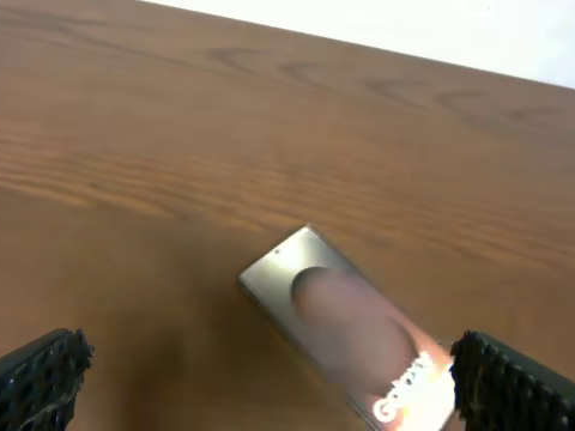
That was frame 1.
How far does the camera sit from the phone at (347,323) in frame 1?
roughly 0.282 m

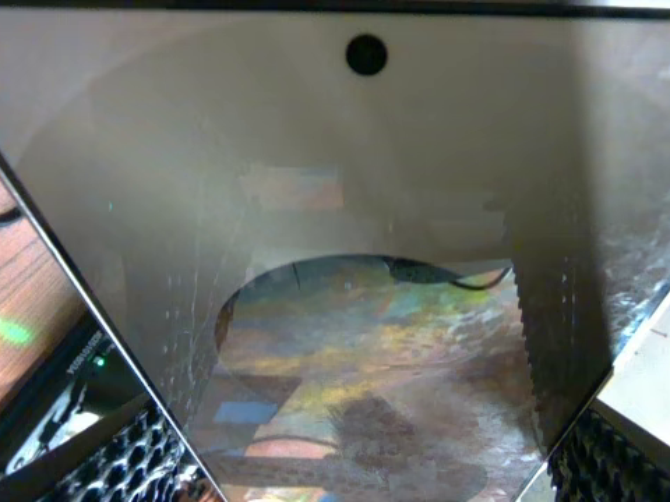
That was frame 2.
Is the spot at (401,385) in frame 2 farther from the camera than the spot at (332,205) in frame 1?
no

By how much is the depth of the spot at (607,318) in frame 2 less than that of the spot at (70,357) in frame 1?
0.029 m

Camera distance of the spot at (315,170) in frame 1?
roughly 0.381 m

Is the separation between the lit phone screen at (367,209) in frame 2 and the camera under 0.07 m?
yes

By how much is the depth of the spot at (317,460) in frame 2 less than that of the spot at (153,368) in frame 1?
0.143 m

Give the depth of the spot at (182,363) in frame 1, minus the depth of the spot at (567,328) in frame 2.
0.176 m

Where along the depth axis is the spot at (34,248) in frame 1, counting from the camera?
roughly 0.265 m

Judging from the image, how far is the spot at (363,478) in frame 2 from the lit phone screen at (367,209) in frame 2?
roughly 0.066 m

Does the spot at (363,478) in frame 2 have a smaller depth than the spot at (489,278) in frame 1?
yes

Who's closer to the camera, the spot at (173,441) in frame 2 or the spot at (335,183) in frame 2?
the spot at (335,183) in frame 2

